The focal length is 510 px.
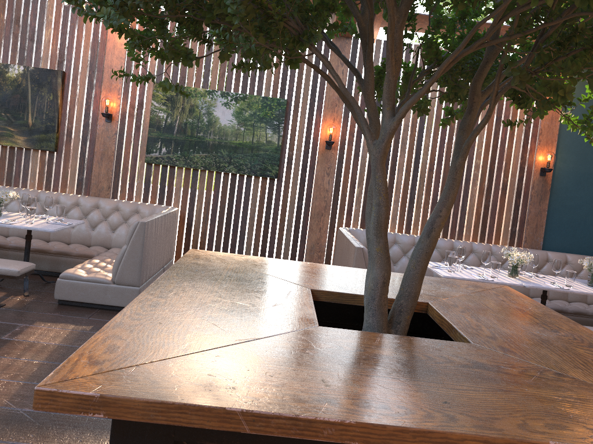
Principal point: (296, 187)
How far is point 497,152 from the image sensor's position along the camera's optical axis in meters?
6.49

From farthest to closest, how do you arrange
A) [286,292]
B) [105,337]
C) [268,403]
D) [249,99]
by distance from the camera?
1. [249,99]
2. [286,292]
3. [105,337]
4. [268,403]

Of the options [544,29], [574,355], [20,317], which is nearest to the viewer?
[544,29]

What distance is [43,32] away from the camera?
629 centimetres

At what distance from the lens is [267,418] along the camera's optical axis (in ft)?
3.46

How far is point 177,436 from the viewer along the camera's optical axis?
1.18 metres

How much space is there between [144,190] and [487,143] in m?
4.36

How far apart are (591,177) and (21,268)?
259 inches

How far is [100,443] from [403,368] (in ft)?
6.33

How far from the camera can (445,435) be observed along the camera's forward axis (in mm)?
1068

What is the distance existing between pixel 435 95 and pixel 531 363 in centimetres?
525

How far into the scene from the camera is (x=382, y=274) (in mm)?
1856

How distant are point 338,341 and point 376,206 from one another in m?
0.52

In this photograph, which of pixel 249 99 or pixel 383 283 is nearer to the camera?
pixel 383 283

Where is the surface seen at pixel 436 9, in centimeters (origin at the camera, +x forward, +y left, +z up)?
(279, -76, 97)

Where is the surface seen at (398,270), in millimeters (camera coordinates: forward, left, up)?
(6190, -1228, -1009)

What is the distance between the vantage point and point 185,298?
5.99ft

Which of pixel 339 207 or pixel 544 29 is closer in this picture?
pixel 544 29

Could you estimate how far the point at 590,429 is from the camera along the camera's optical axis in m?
1.16

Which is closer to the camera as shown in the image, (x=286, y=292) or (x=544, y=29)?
(x=544, y=29)

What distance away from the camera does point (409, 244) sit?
627cm

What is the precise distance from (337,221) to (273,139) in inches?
52.0

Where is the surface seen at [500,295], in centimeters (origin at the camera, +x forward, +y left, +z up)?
(257, -102, -54)
